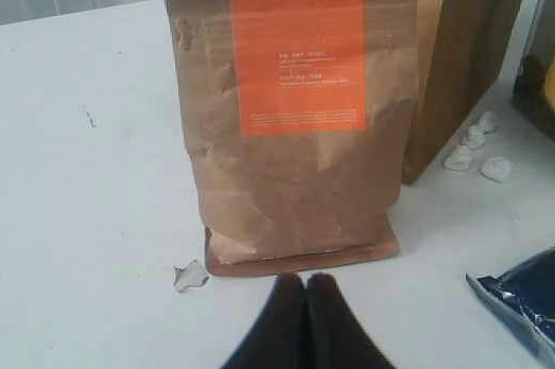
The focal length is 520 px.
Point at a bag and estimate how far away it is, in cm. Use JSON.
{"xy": [295, 53], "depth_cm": 26.6}
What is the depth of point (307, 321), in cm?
9.3
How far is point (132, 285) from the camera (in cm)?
31.9
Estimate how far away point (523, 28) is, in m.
0.621
